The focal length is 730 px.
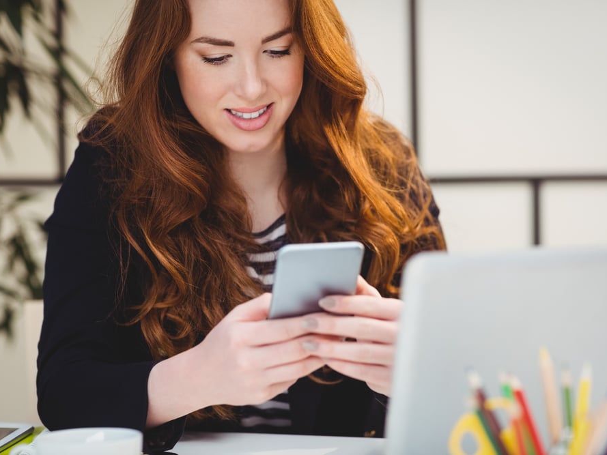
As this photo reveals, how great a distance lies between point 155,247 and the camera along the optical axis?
121cm

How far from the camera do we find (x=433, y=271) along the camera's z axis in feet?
1.74

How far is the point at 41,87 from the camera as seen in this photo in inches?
89.7

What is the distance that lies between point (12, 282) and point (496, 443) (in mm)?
2480

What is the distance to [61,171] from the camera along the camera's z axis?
2.69m

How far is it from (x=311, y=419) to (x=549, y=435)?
0.71 metres

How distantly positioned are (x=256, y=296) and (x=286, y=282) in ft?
1.64

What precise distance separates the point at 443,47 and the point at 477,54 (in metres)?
0.12

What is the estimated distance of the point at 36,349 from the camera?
127 cm

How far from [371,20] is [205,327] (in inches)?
62.2

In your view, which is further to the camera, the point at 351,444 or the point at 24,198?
the point at 24,198

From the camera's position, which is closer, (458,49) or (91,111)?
(91,111)

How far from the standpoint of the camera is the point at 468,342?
1.85ft

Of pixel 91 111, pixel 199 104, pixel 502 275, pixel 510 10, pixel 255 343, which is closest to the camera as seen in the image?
pixel 502 275

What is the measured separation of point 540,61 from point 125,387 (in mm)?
1925

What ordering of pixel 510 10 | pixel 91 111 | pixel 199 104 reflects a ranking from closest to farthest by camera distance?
pixel 199 104 < pixel 91 111 < pixel 510 10

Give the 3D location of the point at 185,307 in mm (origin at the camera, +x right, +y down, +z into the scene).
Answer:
(-198, 135, 1219)

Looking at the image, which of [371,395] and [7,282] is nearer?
[371,395]

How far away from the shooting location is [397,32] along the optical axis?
2.49 m

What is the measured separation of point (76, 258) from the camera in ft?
3.84

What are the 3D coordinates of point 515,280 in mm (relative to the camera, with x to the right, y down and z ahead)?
(162, 41, 557)

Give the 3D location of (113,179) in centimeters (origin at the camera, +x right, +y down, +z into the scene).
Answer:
(-33, -8, 126)

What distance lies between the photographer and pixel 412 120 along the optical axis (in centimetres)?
250
